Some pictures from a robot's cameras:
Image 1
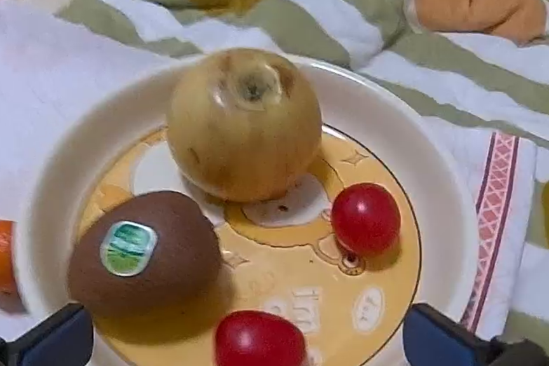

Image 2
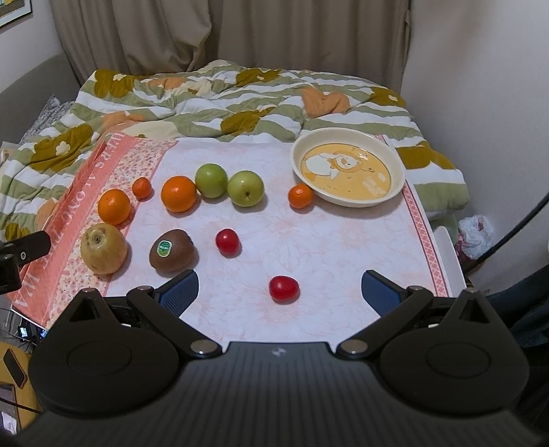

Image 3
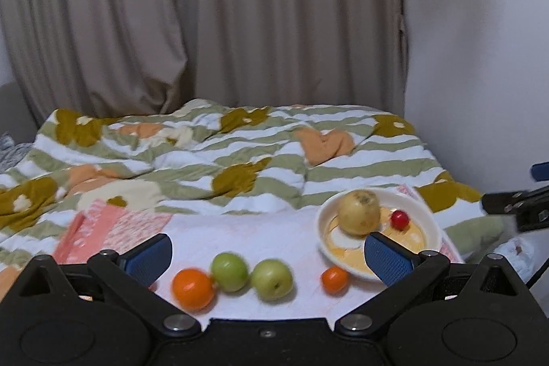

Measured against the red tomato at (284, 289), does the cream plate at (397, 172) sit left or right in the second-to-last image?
right

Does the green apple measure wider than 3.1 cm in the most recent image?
yes

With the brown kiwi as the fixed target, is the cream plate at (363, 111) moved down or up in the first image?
down

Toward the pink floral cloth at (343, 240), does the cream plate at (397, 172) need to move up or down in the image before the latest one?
down

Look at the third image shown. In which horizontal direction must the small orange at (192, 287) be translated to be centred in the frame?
right

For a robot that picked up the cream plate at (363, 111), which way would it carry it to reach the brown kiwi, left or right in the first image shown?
left

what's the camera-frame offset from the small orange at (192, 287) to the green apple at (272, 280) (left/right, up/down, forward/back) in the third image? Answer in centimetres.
right: 10.0 cm, then up: 1.1 cm, then forward: 0.5 cm

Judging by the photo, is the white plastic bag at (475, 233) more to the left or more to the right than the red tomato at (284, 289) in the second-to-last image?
right

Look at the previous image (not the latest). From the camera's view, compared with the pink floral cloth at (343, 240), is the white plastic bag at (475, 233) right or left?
right

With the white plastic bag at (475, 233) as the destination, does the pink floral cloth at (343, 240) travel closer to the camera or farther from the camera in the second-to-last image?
farther

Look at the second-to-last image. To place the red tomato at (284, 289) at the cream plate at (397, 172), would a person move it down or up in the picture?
up

